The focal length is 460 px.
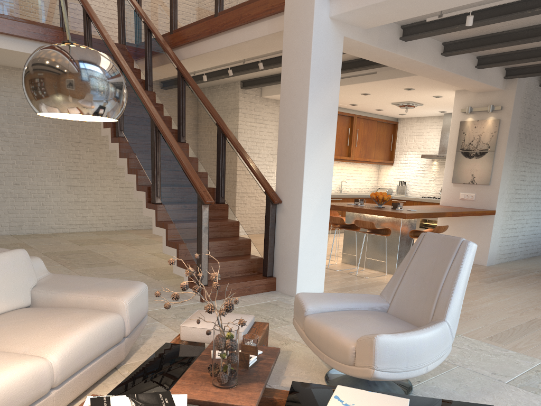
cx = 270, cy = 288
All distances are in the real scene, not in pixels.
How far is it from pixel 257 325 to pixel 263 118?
7505 mm

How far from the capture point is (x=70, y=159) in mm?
8770

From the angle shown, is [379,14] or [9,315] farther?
[379,14]

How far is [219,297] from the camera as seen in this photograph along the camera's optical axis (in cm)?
490

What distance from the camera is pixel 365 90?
8.11 meters

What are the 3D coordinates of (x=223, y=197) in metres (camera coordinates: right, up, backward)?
(-0.60, 1.17, -5.89)

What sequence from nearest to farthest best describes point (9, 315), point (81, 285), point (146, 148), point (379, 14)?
1. point (9, 315)
2. point (81, 285)
3. point (379, 14)
4. point (146, 148)

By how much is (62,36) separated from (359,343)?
698cm

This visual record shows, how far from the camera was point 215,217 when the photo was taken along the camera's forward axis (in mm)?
5829

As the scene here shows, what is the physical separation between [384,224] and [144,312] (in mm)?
4296

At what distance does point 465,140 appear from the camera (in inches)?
302

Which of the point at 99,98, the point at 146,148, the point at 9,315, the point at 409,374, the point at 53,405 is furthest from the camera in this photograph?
the point at 146,148

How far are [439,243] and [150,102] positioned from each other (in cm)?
378

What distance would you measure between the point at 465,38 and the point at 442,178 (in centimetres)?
562

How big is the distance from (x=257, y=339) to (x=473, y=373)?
5.96ft

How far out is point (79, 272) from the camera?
582 cm

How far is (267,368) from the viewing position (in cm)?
233

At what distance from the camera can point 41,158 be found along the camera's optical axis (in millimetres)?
8450

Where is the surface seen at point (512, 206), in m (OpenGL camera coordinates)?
(4.11, 1.40, -7.81)

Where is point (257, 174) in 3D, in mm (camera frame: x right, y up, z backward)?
(-148, 1312, -5271)

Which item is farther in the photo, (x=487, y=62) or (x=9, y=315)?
(x=487, y=62)

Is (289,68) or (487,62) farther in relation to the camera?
(487,62)

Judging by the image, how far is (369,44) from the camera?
5.03 m
